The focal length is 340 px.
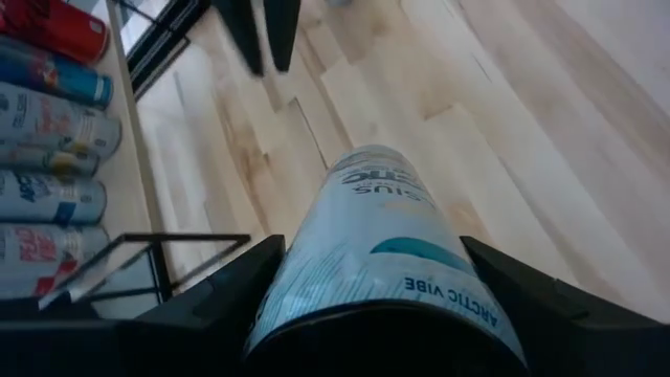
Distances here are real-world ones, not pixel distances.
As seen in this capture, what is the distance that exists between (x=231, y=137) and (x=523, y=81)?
410mm

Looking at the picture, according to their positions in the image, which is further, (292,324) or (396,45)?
(396,45)

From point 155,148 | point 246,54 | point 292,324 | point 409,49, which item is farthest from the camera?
point 155,148

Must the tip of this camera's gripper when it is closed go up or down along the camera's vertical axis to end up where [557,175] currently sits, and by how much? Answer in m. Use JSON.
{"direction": "up", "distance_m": 0.034}

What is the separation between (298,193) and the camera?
0.459 metres

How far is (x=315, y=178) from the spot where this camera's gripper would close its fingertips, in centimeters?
34.2

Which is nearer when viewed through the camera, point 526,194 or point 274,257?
point 274,257

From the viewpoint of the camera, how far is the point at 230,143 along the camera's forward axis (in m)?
0.539

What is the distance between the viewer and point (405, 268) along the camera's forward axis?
68 millimetres

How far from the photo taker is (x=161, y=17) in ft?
2.140

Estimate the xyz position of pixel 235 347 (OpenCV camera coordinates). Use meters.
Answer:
(-0.020, 0.031, 0.066)

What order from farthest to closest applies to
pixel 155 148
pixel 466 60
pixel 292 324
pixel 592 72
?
pixel 155 148
pixel 466 60
pixel 592 72
pixel 292 324

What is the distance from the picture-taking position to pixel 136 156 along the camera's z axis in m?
0.406

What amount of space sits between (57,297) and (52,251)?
0.320 ft

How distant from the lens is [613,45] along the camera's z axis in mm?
300

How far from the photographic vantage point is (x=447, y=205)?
14.06 inches

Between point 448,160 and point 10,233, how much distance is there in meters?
0.456

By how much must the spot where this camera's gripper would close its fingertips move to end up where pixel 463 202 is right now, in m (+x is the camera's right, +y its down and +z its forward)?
(0.119, -0.008, 0.240)

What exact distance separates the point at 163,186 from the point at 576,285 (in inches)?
24.51

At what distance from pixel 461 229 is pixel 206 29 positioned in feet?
1.815

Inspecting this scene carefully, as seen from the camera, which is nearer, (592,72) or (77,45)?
(592,72)

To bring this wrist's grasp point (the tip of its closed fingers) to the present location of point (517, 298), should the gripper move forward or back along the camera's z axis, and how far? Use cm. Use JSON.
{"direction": "back", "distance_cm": 3.7}

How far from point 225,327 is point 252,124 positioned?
1.600 ft

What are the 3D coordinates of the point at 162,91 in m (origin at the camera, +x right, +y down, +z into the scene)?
(-0.339, -0.194, 0.652)

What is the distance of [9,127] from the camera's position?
13.43 inches

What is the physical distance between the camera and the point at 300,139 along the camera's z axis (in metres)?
0.468

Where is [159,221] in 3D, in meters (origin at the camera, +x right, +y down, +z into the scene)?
(-0.205, 0.034, 0.387)
